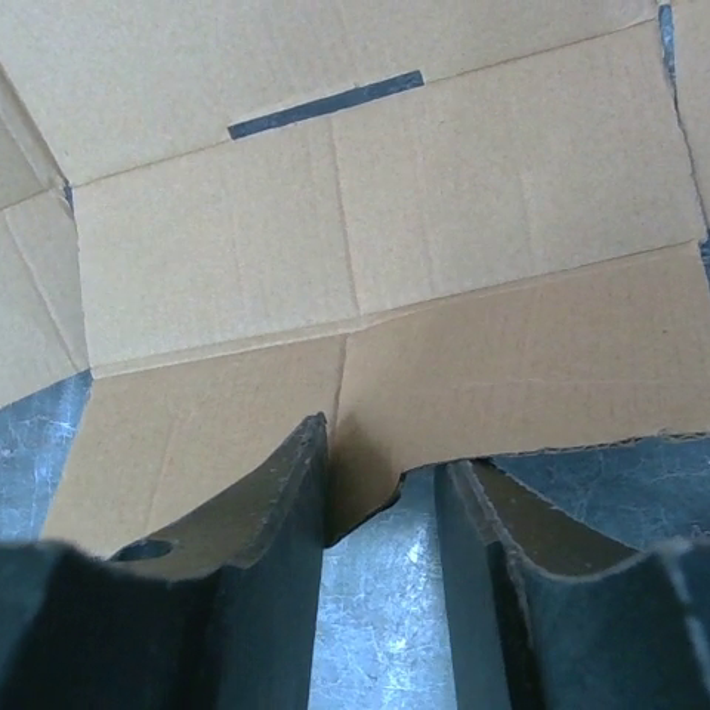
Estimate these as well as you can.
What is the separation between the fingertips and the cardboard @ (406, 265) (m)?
The cardboard @ (406, 265) lies roughly 0.04 m from the fingertips.
